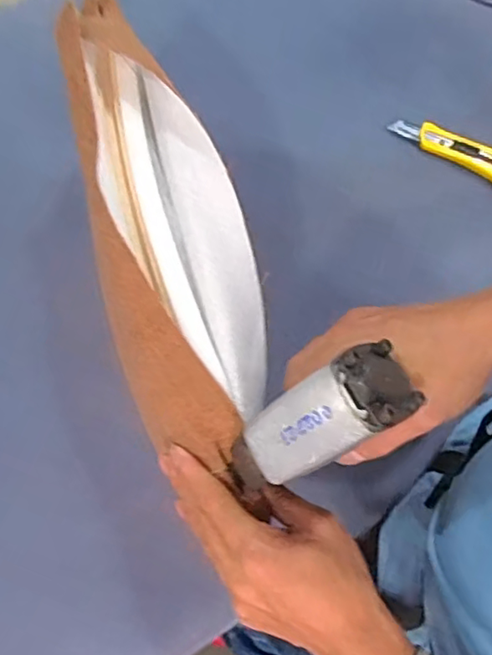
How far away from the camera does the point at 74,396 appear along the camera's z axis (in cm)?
59.0

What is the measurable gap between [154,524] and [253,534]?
8.87 inches

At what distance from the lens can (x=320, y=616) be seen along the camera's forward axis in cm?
33.9

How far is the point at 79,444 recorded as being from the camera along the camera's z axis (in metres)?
0.58

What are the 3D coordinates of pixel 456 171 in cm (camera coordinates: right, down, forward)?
(24.2, -17.9, 69.5)

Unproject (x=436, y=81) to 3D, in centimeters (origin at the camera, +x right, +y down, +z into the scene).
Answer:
(23.5, -30.4, 74.6)

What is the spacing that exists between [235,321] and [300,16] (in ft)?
1.80

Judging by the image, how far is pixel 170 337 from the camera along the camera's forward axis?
0.38 m

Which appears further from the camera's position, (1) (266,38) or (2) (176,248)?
(1) (266,38)

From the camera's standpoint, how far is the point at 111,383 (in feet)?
1.94

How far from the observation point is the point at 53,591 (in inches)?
20.84

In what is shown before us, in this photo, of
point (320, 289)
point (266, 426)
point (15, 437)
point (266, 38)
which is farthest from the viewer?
point (266, 38)

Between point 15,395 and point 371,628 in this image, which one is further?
point 15,395

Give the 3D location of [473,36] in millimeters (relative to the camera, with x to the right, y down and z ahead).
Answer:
(289, -372, 772)

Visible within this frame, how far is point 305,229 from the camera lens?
2.168 feet

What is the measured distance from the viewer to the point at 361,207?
66.6 centimetres

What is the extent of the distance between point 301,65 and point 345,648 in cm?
65.7

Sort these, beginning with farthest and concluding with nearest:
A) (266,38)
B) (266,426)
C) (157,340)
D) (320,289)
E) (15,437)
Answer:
1. (266,38)
2. (320,289)
3. (15,437)
4. (157,340)
5. (266,426)

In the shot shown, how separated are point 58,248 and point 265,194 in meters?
0.23

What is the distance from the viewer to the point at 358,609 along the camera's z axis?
1.116 ft

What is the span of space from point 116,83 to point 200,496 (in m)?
0.30

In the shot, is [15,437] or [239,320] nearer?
[239,320]

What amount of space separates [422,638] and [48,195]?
0.53 meters
